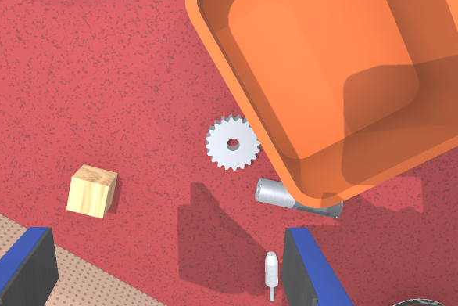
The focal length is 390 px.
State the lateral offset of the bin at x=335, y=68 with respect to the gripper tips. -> 4.2in right
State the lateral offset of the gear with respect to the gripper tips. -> 1.2in right
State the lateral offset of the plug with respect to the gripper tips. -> 2.7in right
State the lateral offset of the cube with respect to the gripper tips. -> 2.8in left
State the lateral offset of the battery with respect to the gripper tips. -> 2.8in right
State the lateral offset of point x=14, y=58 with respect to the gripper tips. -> 5.0in left
